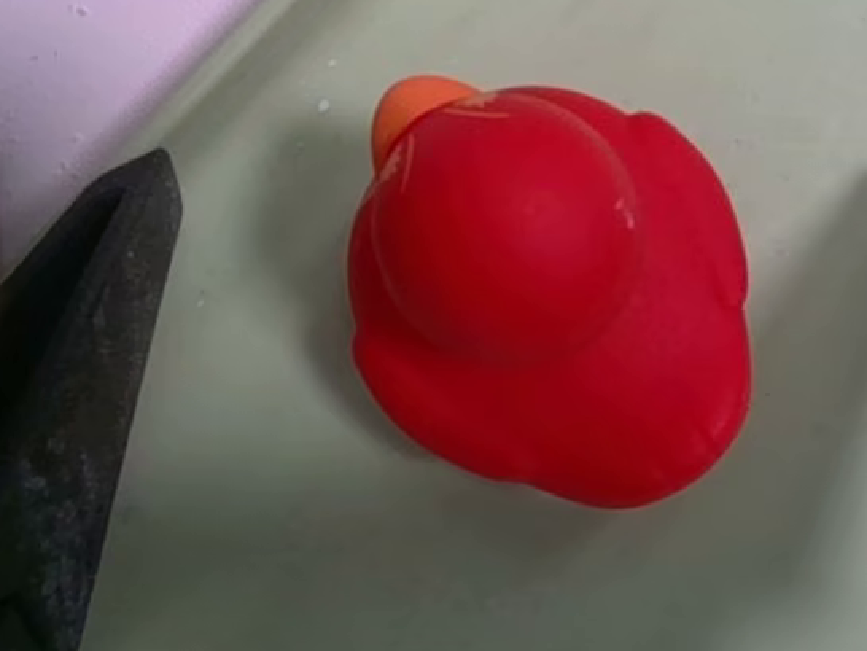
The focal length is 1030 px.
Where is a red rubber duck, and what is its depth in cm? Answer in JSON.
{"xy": [543, 239], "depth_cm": 9.4}
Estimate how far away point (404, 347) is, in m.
0.12
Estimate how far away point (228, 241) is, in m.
0.13
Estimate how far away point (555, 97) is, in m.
0.12
